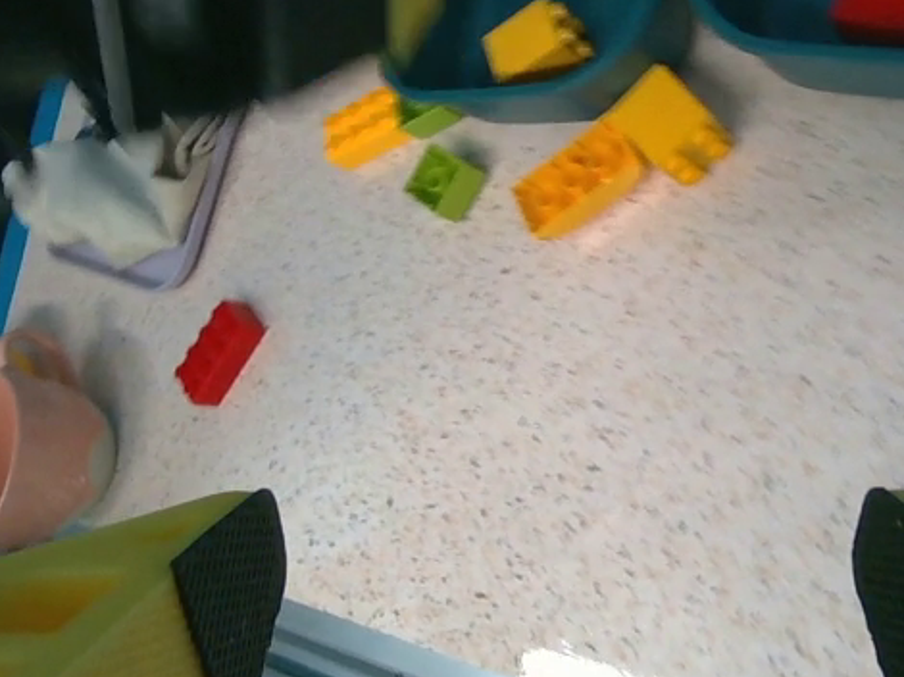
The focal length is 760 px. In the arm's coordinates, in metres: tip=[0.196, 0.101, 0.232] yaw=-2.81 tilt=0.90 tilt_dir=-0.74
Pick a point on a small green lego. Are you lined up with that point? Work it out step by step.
Small green lego: pixel (445, 181)
Going straight down, the gripper lands at: (883, 489)
Error right in the picture: about -0.196 m
Error up in the picture: about 0.158 m
Picture right, in the arm's axes = (cos(yaw), sin(yaw)) = (cos(-2.81), sin(-2.81)) = (-0.946, -0.326)
Picture up, in the arm's axes = (-sin(yaw), cos(yaw)) = (0.326, -0.946)
Move = error right * picture right + error up * picture up = -0.196 * (-0.946, -0.326) + 0.158 * (0.326, -0.946) = (0.237, -0.086) m
New position = tip + move = (0.196, 0.101) + (0.237, -0.086) = (0.433, 0.015) m
Length of the move = sqrt(0.237^2 + (-0.086)^2) = 0.252 m
Lined up (within 0.02 m)? 0.252 >= 0.02, so no
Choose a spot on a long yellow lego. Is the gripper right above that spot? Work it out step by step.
Long yellow lego: pixel (666, 124)
Going straight down, the gripper lands at: (883, 489)
Error right in the picture: about -0.064 m
Error up in the picture: about 0.152 m
Picture right, in the arm's axes = (cos(yaw), sin(yaw)) = (cos(-2.81), sin(-2.81)) = (-0.946, -0.326)
Picture up, in the arm's axes = (-sin(yaw), cos(yaw)) = (0.326, -0.946)
Move = error right * picture right + error up * picture up = -0.064 * (-0.946, -0.326) + 0.152 * (0.326, -0.946) = (0.110, -0.123) m
New position = tip + move = (0.196, 0.101) + (0.110, -0.123) = (0.306, -0.022) m
Length of the move = sqrt(0.110^2 + (-0.123)^2) = 0.165 m
Lined up (within 0.02 m)? 0.165 >= 0.02, so no
